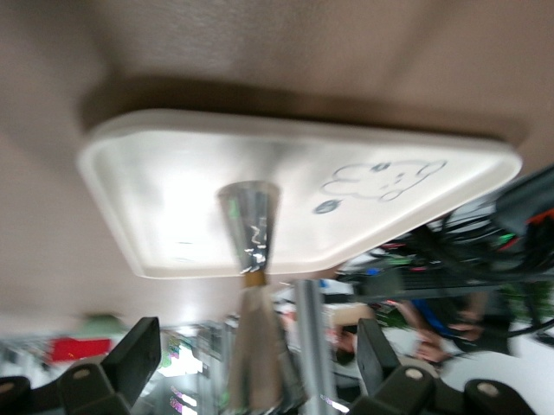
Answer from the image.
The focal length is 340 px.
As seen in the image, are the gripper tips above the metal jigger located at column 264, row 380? Yes
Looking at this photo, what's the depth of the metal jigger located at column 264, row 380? Approx. 0.163 metres
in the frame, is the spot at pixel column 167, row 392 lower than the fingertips Yes
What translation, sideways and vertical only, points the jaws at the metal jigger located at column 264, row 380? Right 0.003 metres, down 0.021 metres
